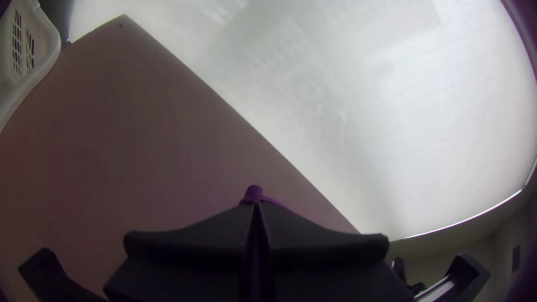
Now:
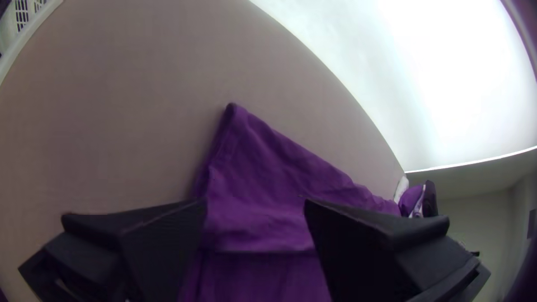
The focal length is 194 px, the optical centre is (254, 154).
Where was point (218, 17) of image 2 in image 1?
[200, 141]
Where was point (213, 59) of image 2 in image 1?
[191, 197]
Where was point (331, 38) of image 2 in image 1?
[314, 139]
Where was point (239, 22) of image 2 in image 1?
[221, 145]
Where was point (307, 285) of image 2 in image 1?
out of view
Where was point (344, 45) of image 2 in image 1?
[326, 146]
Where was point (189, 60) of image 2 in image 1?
[167, 200]
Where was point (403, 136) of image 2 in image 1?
[379, 219]
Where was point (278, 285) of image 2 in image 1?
out of view
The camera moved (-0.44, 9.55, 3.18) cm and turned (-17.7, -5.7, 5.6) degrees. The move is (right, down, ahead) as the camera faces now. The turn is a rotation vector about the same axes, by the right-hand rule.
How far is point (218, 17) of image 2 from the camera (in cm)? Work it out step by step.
In image 1: (200, 141)
Lens distortion: too large to triangulate
Depth ≈ 20.8 cm
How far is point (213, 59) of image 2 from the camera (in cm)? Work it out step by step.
In image 1: (191, 197)
Lens distortion: too large to triangulate
Depth ≈ 19.7 cm
